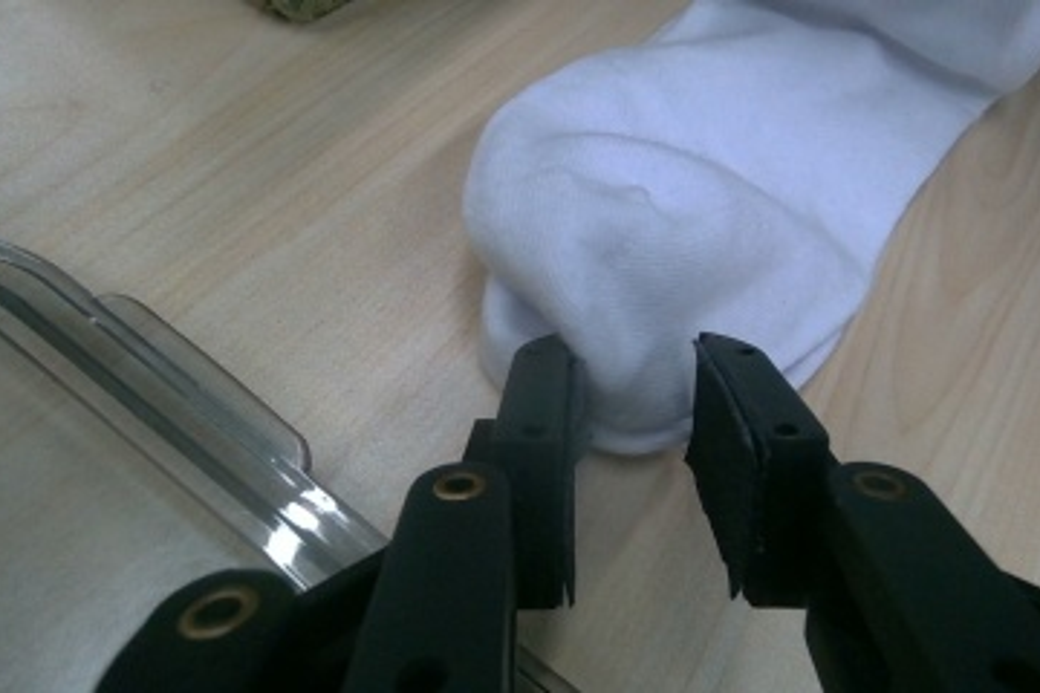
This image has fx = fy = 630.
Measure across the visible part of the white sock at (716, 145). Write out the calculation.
Real size ~ 7.7 cm
Edge pixels: (595, 55), (873, 261)
Size in the image = sqrt((873 - 595)**2 + (261 - 55)**2) = 346 px
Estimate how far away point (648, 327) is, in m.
0.09
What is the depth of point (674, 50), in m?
0.14
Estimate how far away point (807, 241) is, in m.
0.12
